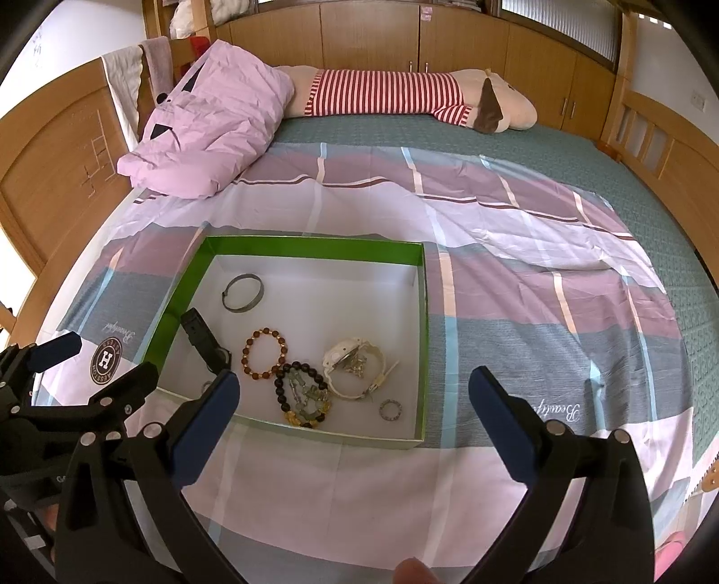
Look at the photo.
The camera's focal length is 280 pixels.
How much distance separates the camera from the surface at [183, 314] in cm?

26.2 centimetres

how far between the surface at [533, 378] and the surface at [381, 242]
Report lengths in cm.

23.7 centimetres

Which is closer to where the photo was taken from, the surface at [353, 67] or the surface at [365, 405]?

The surface at [365, 405]

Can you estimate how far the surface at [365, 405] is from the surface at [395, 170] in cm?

45.7 centimetres

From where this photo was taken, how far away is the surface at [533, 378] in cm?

26.0 centimetres

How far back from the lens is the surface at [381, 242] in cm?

30.0 centimetres

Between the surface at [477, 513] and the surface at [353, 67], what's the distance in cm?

129.4 centimetres

